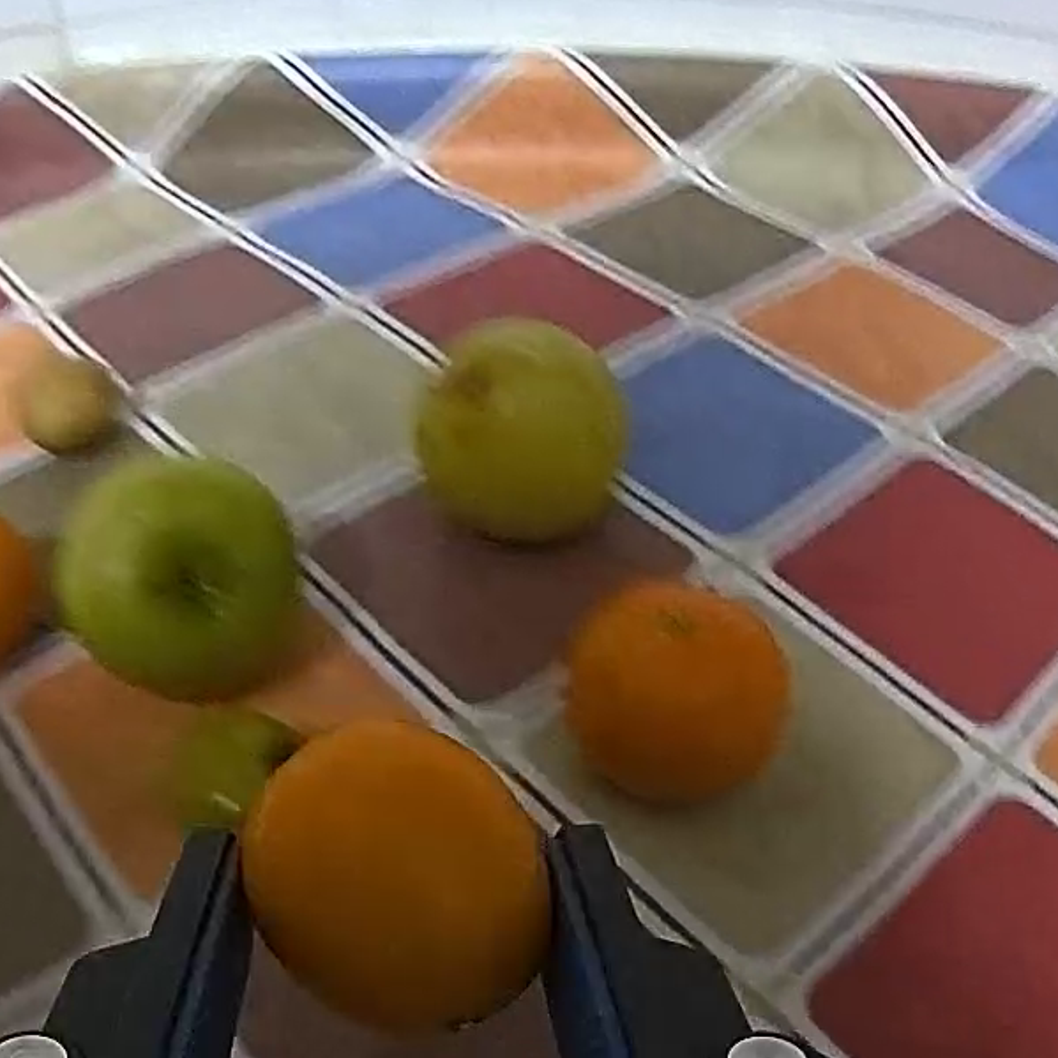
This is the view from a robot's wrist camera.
- To slide the green apple near (177, 564) toward the centre of the photo, which side of it should I push, left or right?
= left
- Which side of the green apple near (177, 564) would you tap to send it away from the middle of the picture, right or left?
= right
